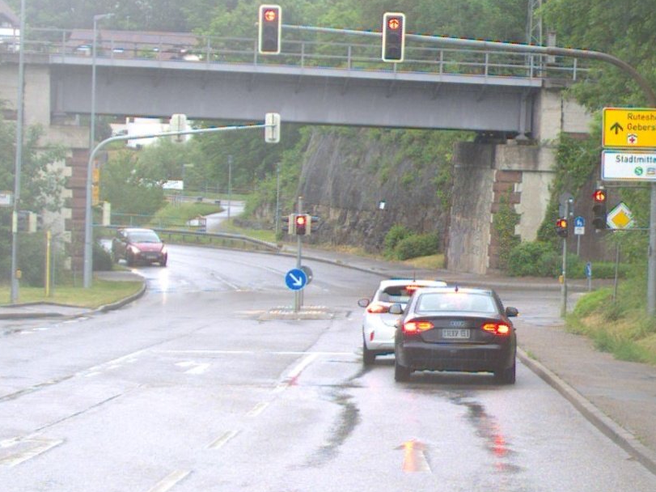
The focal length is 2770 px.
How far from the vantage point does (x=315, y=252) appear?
75483 millimetres

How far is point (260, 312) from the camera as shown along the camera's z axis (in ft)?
248

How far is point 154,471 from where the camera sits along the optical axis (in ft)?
72.8

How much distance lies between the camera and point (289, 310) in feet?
246

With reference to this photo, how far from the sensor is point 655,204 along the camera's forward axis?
65546 mm

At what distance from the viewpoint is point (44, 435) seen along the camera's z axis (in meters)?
26.5
